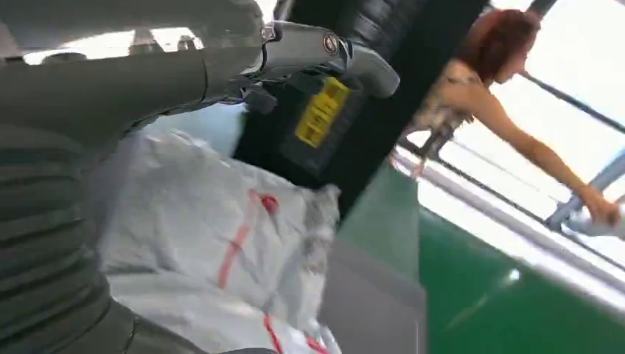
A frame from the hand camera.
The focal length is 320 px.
What distance separates pixel 235,155 from pixel 260,166? Give it in metres. Digits only. -> 0.030
quick q: pixel 235,155 under 0.2 meters from the cam? Reply YES or NO. -> NO
Need depth of pixel 260,166 from the camera. Give it in metres. Digits only. -> 0.329
